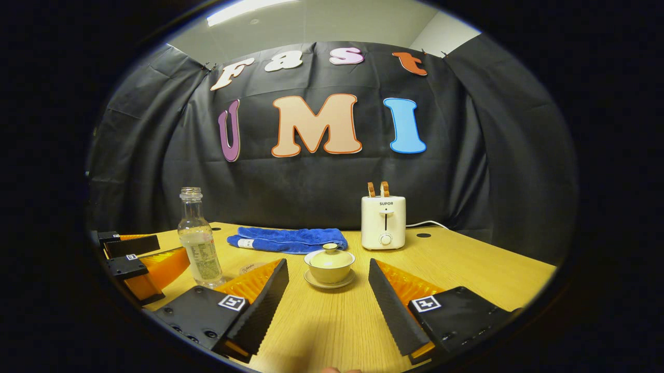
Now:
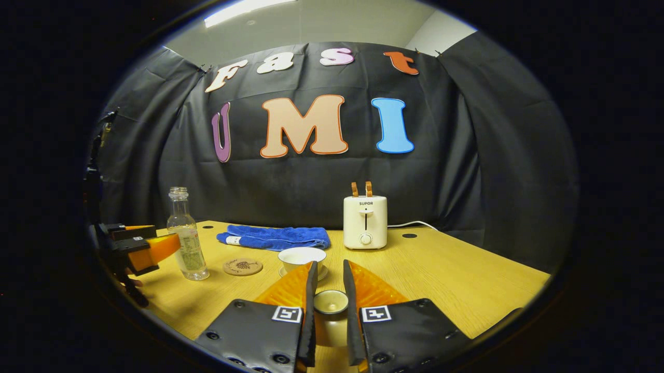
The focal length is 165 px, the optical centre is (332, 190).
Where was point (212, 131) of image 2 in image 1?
[219, 129]
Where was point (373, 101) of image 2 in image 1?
[385, 101]
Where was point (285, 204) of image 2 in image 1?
[297, 205]
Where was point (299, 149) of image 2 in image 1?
[312, 148]
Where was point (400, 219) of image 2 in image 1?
[413, 219]
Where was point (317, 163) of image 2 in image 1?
[331, 163]
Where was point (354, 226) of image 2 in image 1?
[373, 227]
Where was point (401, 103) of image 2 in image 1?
[413, 104]
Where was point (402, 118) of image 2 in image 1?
[414, 118]
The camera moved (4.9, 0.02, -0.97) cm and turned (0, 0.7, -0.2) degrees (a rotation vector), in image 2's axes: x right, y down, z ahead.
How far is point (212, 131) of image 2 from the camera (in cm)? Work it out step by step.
Match in image 1: (219, 129)
Lens distortion: too large to triangulate
Estimated depth ≈ 70.3 cm
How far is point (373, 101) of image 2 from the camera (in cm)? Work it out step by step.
Match in image 1: (385, 101)
Lens distortion: too large to triangulate
Estimated depth ≈ 65.9 cm
